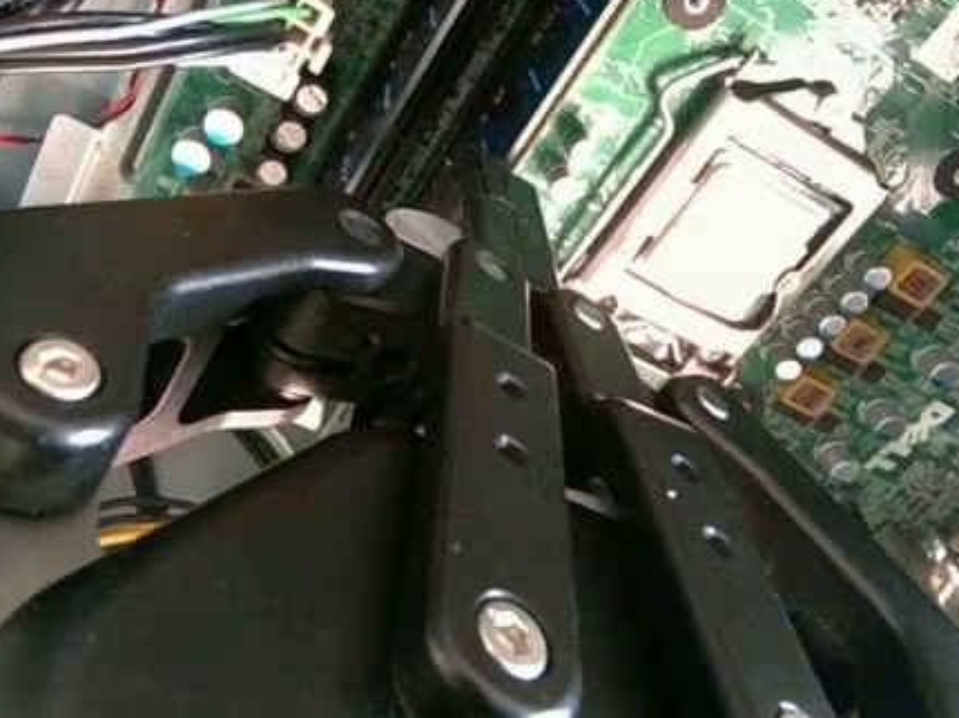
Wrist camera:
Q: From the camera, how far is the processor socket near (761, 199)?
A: about 188 millimeters
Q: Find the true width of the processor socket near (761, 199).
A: about 55 millimeters
